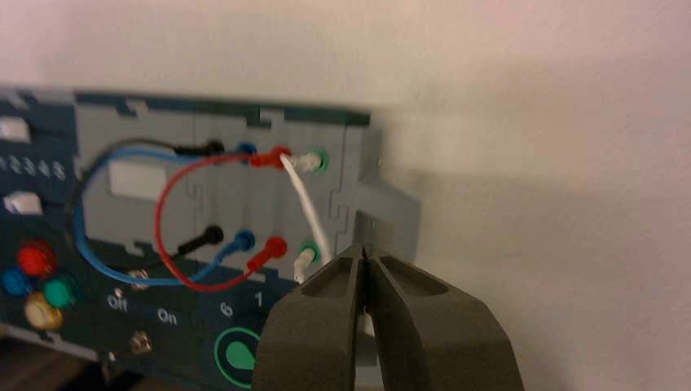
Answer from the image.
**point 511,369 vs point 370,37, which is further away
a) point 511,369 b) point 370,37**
b)

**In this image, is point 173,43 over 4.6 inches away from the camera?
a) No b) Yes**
b)

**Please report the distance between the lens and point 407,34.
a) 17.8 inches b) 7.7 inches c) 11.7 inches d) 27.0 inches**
b)

